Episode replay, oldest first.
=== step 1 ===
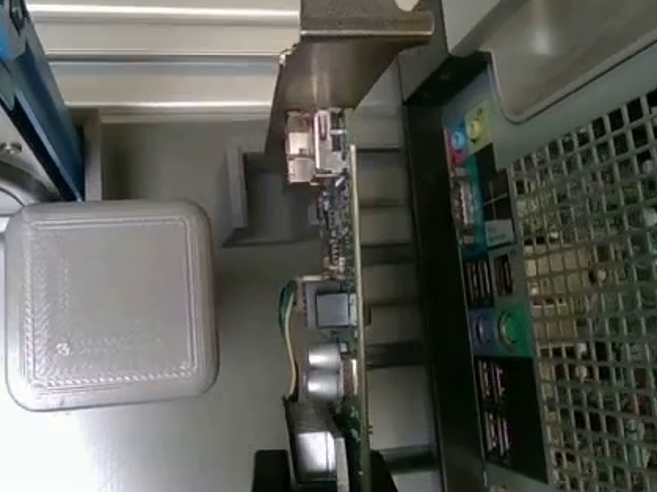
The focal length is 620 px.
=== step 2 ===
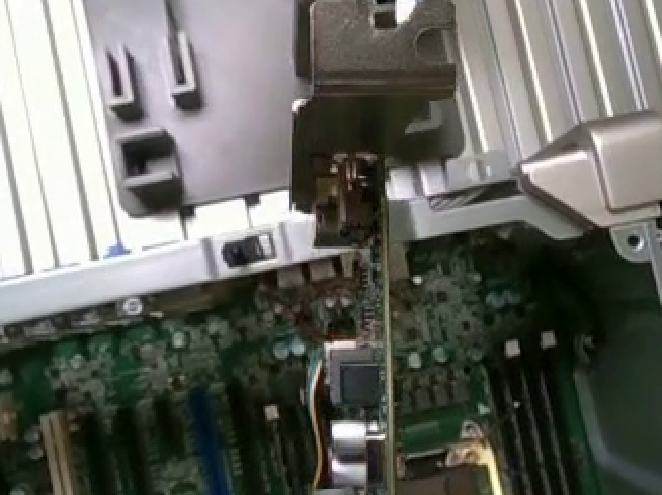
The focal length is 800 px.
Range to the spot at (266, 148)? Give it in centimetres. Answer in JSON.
{"estimate_cm": 47.4}
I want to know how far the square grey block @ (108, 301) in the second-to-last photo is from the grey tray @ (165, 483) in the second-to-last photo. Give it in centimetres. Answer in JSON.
{"estimate_cm": 14.9}
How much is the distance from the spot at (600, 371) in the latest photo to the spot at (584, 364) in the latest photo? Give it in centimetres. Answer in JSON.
{"estimate_cm": 2.0}
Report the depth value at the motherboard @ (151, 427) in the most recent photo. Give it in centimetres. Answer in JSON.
{"estimate_cm": 43.7}
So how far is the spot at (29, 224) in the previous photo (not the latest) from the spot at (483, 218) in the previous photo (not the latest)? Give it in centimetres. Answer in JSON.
{"estimate_cm": 16.3}
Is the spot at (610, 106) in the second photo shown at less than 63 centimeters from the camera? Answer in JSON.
{"estimate": true}
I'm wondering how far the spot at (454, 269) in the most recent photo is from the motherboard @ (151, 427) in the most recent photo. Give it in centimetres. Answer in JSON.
{"estimate_cm": 19.2}
